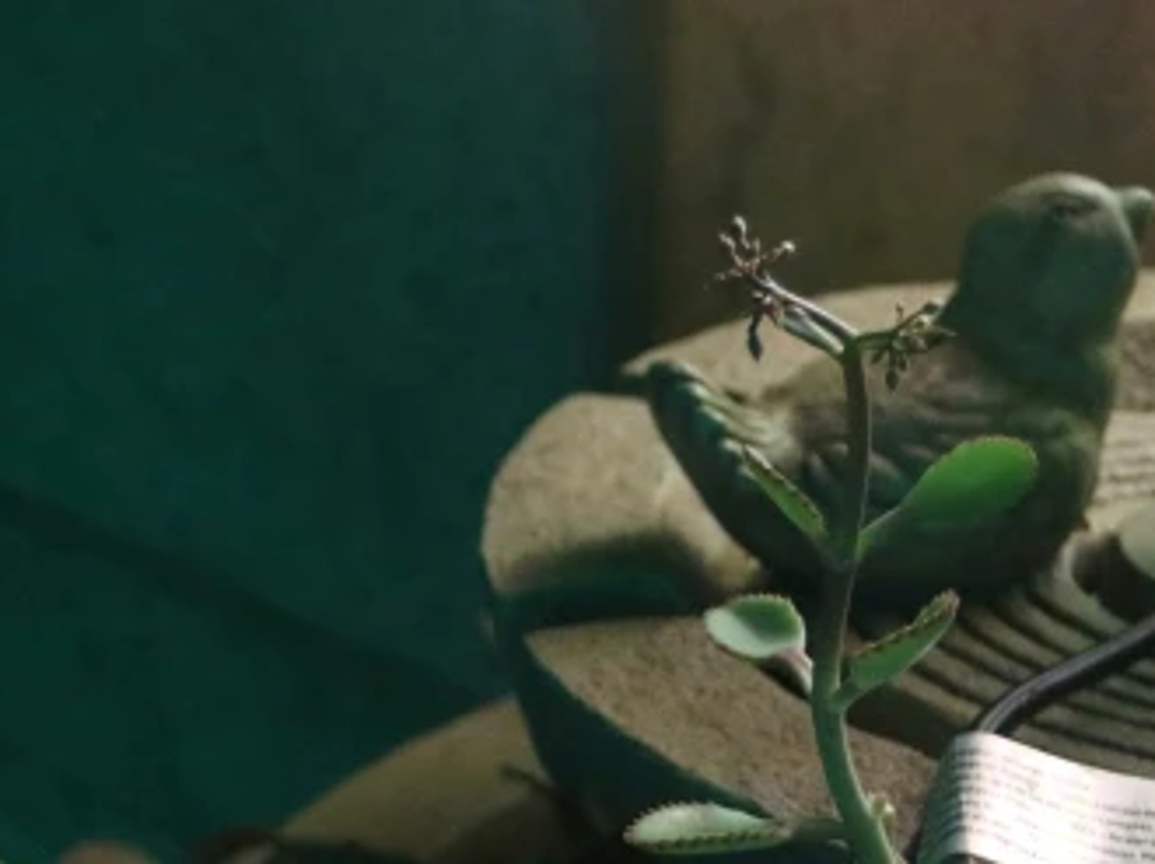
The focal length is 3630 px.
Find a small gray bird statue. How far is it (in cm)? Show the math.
Position in the image: (946, 400)
Endpoints: (733, 533), (1153, 211)
Apparent span = √((1153 - 733)² + (533 - 211)²) = 529 px
Real span ≈ 10.8 cm
Distance from the camera = focal length · real span / apparent span = 3630 · 10.8 / 529 = 74.1 cm
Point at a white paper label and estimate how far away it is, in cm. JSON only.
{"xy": [1097, 834], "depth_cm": 66.2}
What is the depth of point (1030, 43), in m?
0.920
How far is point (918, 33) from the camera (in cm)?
90.4
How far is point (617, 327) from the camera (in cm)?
92.2
